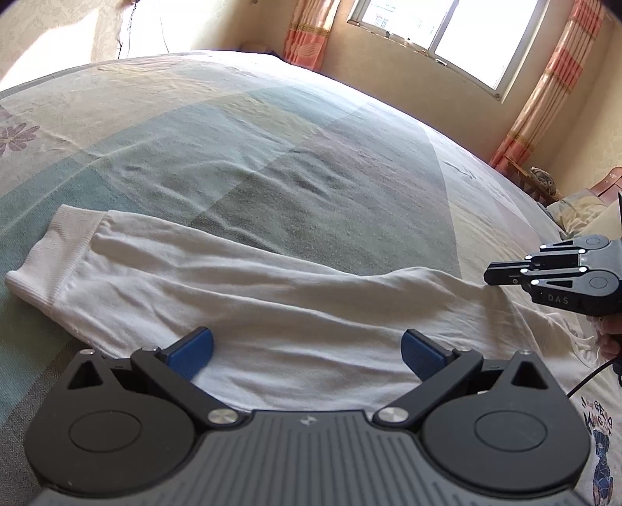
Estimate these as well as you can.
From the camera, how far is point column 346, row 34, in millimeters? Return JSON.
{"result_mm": 1780}
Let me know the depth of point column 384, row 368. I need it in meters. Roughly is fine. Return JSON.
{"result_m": 0.16}
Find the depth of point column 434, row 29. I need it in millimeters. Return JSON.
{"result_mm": 1607}
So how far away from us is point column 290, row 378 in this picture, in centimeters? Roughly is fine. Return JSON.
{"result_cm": 14}
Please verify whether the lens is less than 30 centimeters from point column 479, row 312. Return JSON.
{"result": true}
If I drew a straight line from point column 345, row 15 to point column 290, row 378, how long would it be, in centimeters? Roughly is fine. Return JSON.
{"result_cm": 258}
